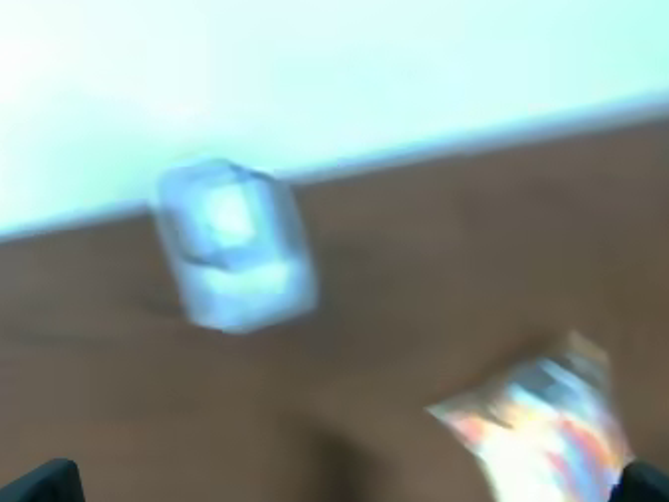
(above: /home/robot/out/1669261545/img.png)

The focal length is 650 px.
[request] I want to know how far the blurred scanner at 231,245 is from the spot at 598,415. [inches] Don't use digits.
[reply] Twelve inches.
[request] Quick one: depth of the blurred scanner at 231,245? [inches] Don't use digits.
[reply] Twenty-one inches.
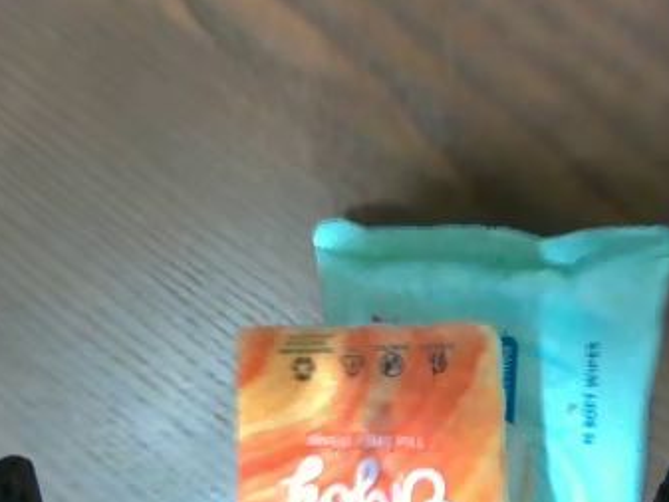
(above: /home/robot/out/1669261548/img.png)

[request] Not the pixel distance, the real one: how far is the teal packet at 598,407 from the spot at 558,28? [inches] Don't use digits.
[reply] Four inches.
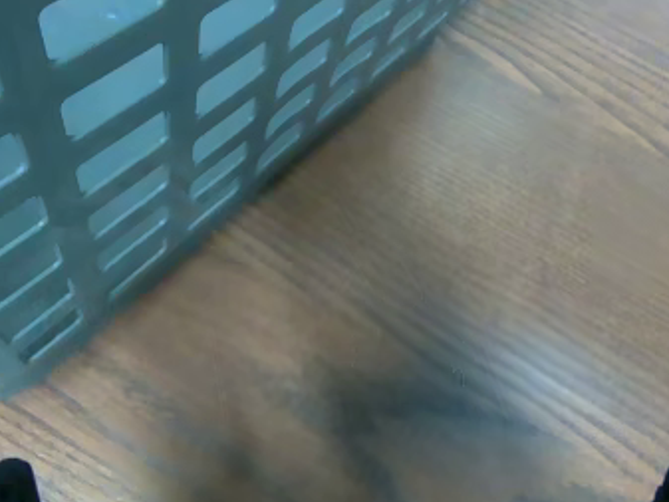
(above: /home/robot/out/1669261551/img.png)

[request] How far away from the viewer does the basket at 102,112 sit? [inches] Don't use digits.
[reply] Six inches.
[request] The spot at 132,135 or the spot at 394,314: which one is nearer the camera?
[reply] The spot at 132,135.
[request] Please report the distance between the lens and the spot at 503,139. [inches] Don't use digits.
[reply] Thirteen inches.
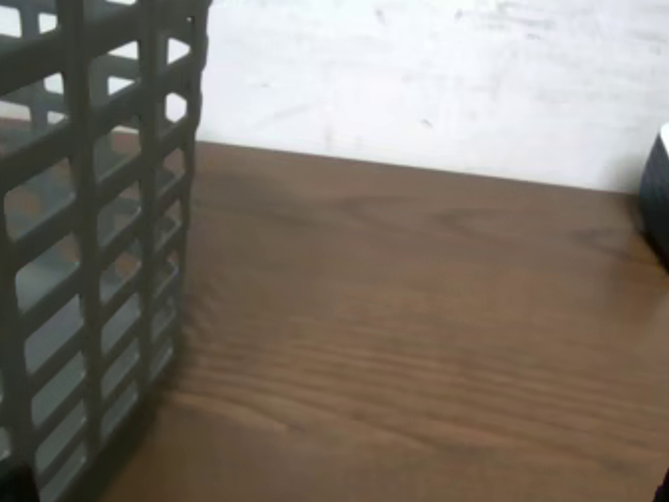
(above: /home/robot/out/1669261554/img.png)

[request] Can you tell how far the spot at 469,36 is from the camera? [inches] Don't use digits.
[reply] Twenty-two inches.
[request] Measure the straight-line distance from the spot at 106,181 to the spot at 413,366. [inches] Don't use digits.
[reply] Nine inches.
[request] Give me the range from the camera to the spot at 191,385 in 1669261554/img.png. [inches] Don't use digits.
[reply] Thirteen inches.
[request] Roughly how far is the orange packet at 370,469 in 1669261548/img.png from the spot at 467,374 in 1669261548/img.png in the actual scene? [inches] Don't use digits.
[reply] One inch.
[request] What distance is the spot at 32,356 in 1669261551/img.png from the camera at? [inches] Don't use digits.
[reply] Eight inches.
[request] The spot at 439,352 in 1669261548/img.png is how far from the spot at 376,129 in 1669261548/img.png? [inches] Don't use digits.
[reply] Three inches.
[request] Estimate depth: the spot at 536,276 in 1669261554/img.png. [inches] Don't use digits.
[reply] Eighteen inches.
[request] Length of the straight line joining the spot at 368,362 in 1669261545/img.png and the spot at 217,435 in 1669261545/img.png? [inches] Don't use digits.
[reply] Five inches.
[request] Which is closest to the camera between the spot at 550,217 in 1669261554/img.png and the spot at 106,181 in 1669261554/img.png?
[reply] The spot at 106,181 in 1669261554/img.png.
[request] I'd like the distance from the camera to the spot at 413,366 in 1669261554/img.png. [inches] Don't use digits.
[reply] Fourteen inches.
